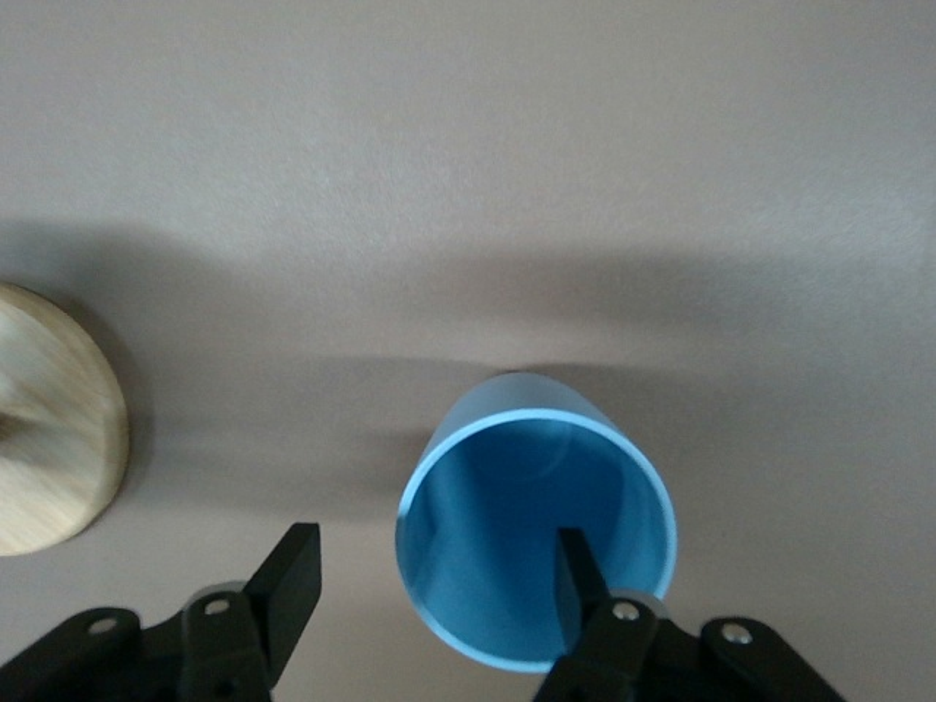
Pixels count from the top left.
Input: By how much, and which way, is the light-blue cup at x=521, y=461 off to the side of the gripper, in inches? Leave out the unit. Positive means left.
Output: -1.3
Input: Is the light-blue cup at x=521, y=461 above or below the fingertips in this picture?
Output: above
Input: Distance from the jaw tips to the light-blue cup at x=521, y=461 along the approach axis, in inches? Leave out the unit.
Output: 3.8
